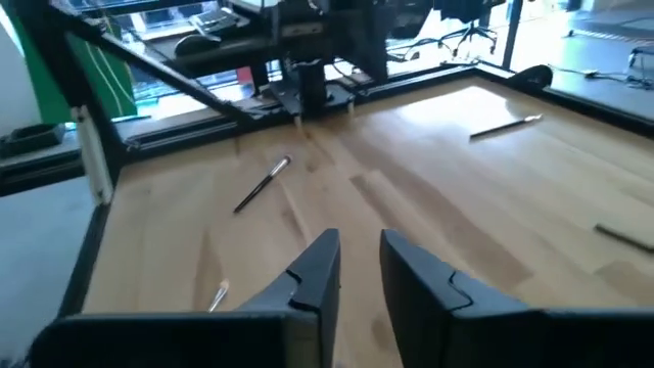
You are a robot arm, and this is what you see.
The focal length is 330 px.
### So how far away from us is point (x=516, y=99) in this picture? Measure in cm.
Point (x=516, y=99) sits about 61.2 cm away.

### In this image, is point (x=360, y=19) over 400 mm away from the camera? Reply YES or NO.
NO.

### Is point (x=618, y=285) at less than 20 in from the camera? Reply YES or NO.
YES.

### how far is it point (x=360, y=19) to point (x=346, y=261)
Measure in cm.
approx 25.0 cm

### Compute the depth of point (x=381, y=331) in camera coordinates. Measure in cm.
That's 27.1 cm.

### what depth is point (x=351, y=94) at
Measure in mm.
The camera is 641 mm from point (x=351, y=94).

